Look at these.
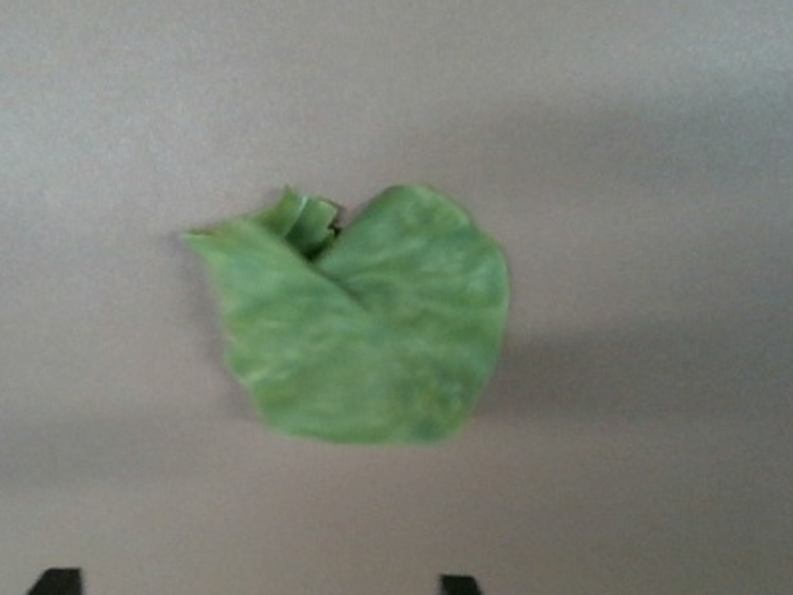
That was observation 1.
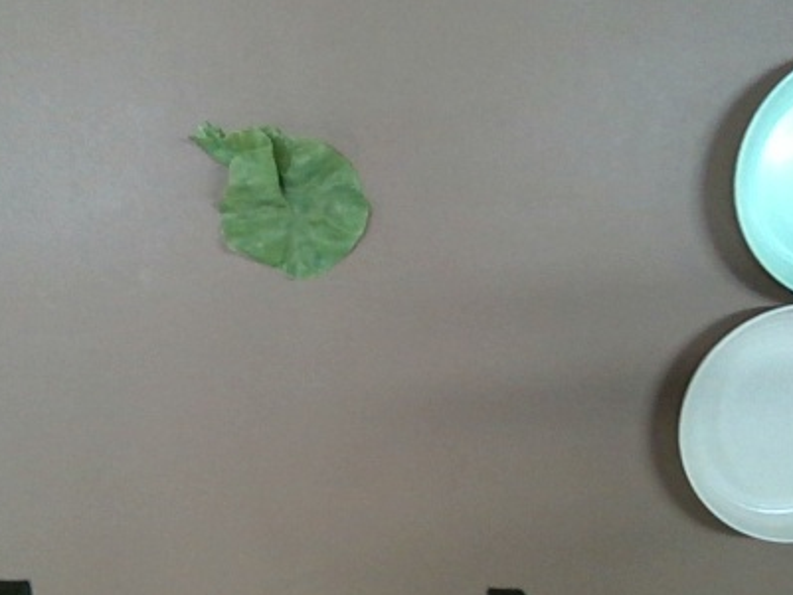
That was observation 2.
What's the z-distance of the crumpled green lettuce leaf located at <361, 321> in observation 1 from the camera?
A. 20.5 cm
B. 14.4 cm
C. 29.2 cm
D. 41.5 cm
C. 29.2 cm
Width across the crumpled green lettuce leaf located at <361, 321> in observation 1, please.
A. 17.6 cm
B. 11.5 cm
B. 11.5 cm
